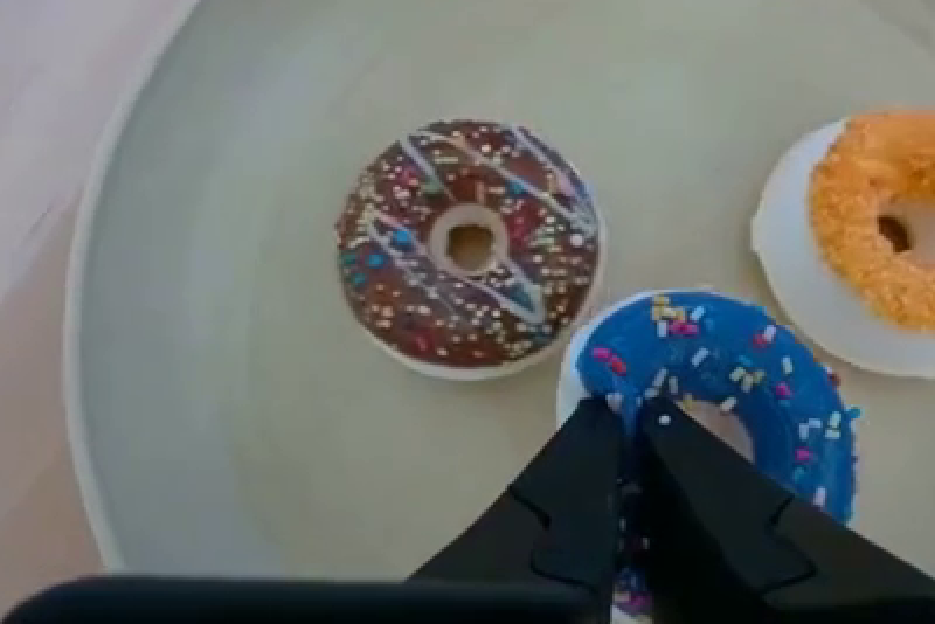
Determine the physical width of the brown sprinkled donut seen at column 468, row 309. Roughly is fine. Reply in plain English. I'd put it at 4cm.
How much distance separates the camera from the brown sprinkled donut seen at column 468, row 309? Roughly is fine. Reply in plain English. Around 13cm.
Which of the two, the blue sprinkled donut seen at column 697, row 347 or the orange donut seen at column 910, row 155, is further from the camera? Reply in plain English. I'd go with the orange donut.
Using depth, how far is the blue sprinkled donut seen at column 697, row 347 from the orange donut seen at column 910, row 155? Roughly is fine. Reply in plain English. It comes to 6cm.
